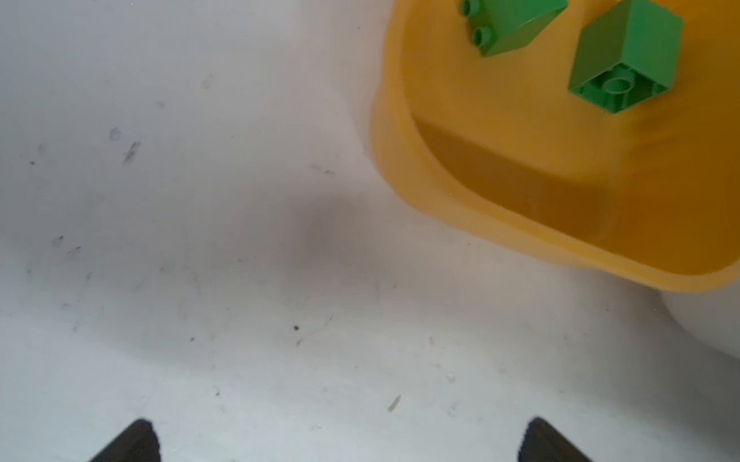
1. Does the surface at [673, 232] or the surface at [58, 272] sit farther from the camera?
the surface at [673, 232]
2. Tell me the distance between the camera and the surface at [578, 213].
roughly 0.211 m
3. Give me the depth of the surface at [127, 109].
roughly 0.159 m
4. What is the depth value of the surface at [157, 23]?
roughly 0.166 m
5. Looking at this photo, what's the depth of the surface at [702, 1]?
roughly 0.210 m
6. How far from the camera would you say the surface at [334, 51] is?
roughly 0.188 m
